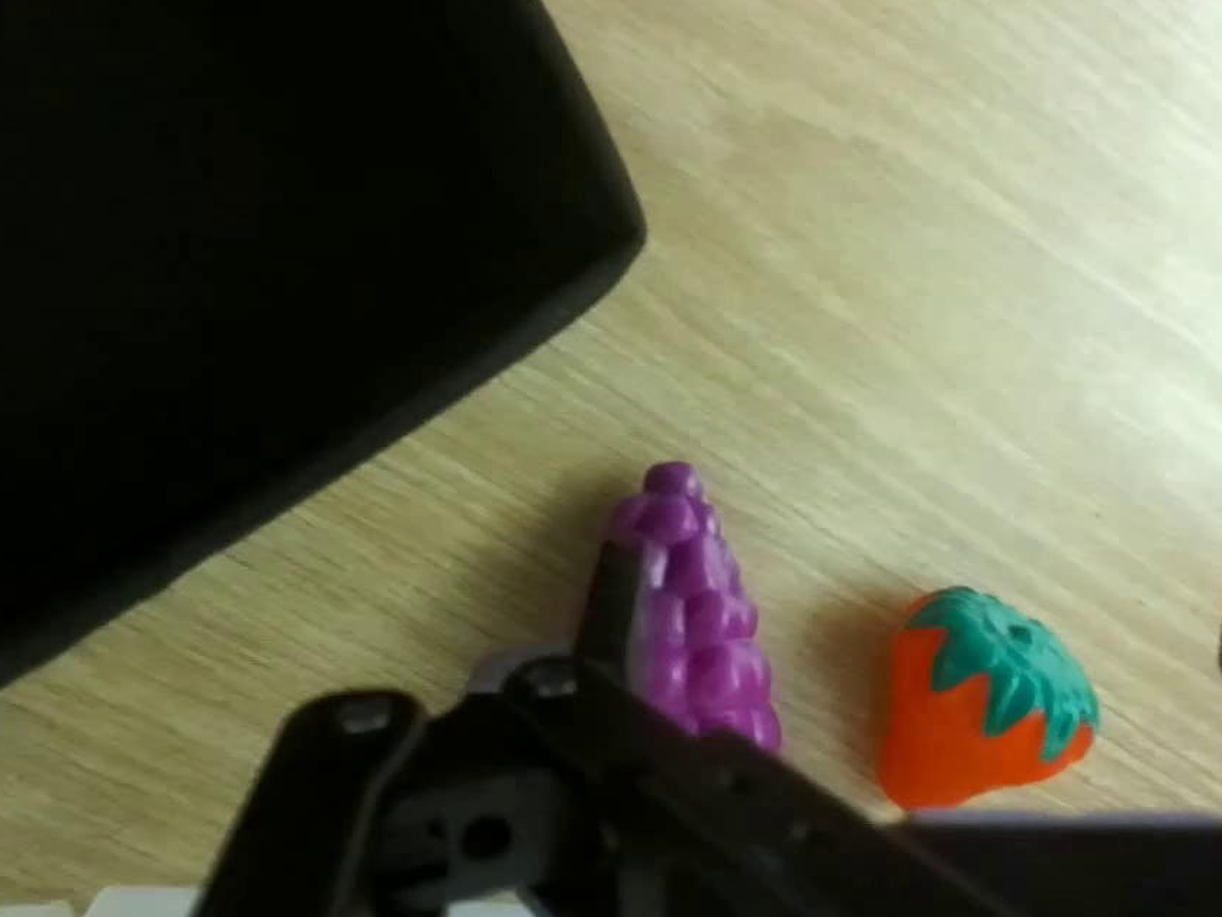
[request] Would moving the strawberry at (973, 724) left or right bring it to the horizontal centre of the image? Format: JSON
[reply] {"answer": "left"}
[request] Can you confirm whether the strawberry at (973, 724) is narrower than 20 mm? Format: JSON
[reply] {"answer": false}
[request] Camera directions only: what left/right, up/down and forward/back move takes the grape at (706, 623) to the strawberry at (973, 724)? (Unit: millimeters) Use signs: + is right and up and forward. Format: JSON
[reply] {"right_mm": 52, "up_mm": -21, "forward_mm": 10}
